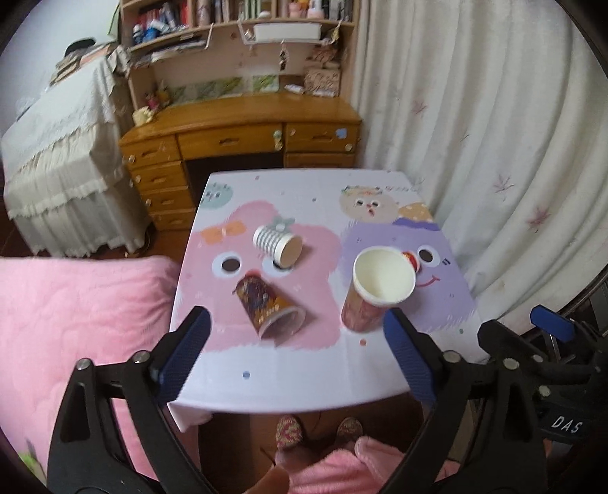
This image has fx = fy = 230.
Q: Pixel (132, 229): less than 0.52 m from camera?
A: No
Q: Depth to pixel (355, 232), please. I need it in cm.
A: Roughly 59.1 cm.
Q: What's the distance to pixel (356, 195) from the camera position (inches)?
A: Its depth is about 27.2 in.
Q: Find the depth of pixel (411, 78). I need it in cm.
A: 54.9 cm or so.
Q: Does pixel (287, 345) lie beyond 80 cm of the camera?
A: No
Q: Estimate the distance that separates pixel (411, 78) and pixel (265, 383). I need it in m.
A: Best guess: 0.899 m.
